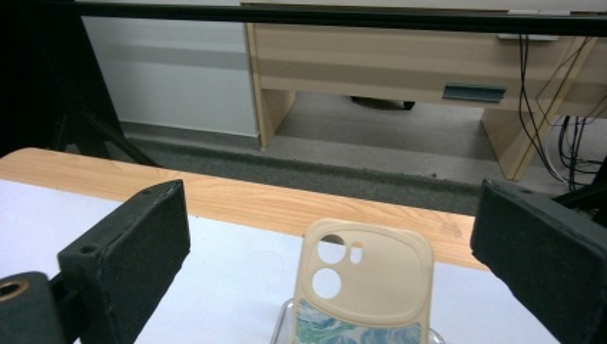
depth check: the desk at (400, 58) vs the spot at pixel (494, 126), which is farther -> the spot at pixel (494, 126)
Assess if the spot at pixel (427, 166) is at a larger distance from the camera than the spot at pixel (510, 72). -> yes
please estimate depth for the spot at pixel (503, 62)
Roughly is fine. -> 4 feet
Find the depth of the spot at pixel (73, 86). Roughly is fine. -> 4 feet
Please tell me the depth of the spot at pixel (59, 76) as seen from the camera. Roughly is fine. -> 4 feet
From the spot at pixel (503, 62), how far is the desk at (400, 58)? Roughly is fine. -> 1 foot
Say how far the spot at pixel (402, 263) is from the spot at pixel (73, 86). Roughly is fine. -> 5 feet
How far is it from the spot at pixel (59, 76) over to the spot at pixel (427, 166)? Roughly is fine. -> 5 feet
